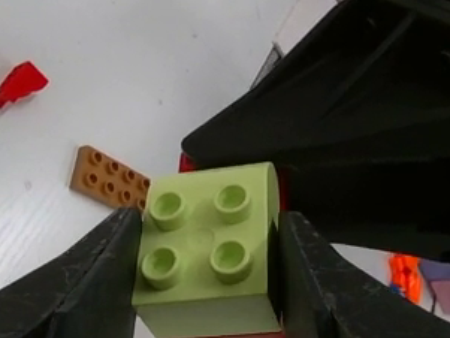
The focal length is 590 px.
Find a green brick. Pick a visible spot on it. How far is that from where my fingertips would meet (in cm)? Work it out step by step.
Where the fingertips would meet: at (206, 221), depth: about 14.9 cm
Green brick: at (211, 220), depth: about 14.0 cm
Forward = object depth - fingertip depth = 14.0 - 14.9 = -0.9 cm
Right of the fingertips: about 0.1 cm
Down from the fingertips: about -0.1 cm
Distance = sqrt(forward^2 + right^2 + down^2) = sqrt((-0.9)^2 + 0.1^2 + (-0.1)^2) = 0.9 cm
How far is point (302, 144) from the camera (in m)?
0.161
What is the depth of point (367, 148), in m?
0.160
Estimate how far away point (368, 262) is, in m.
0.751
